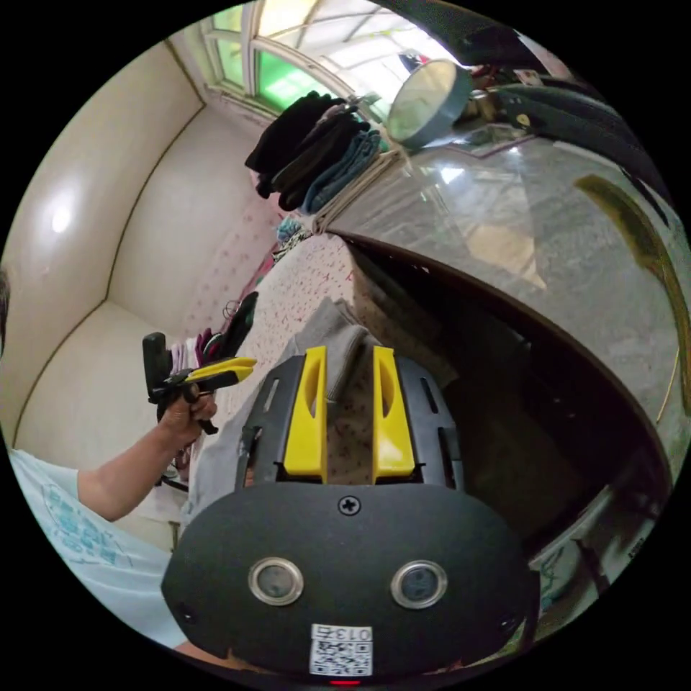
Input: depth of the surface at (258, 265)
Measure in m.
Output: Close to 2.867 metres.
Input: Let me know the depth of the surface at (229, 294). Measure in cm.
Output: Its depth is about 295.0 centimetres.
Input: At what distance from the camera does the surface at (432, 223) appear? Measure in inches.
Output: About 8.8 inches from the camera.
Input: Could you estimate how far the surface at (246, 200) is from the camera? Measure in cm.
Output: I'd say 227.2 centimetres.
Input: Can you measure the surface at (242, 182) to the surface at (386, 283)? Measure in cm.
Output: 321.5 centimetres
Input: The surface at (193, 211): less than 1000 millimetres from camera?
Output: No.
